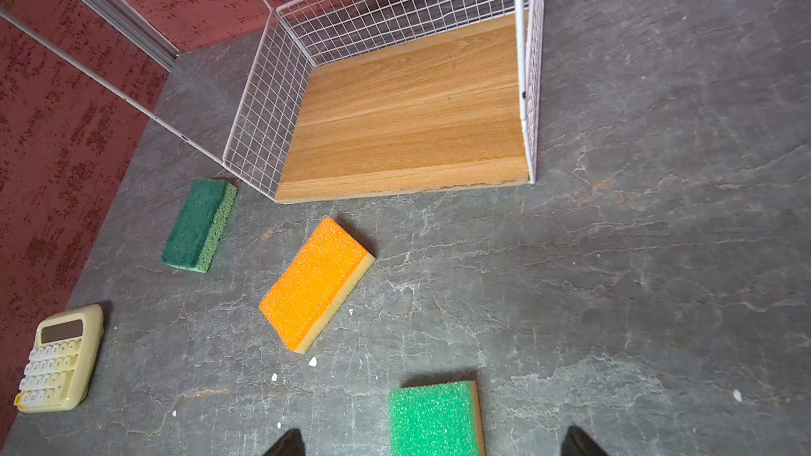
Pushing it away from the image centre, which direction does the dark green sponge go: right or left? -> Left.
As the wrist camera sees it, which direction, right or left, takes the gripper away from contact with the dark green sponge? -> Right.
